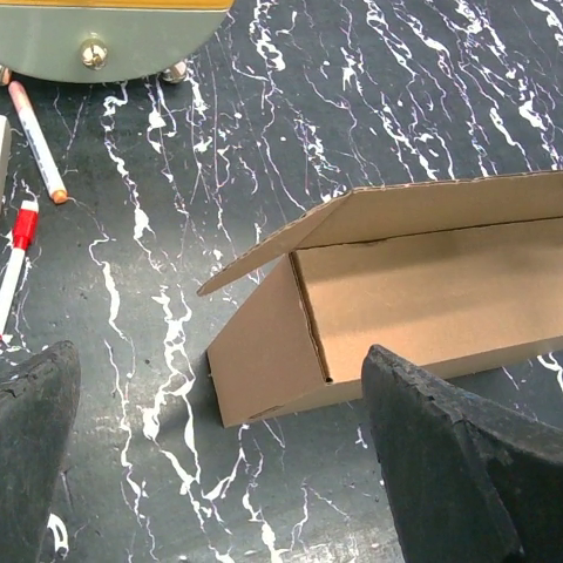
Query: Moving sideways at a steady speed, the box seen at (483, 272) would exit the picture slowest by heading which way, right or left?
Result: left
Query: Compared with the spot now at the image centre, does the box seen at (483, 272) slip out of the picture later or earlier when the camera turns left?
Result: earlier
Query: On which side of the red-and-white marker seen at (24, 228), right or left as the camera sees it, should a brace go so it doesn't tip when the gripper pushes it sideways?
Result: left
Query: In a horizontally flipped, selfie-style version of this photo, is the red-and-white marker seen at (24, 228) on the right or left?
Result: right
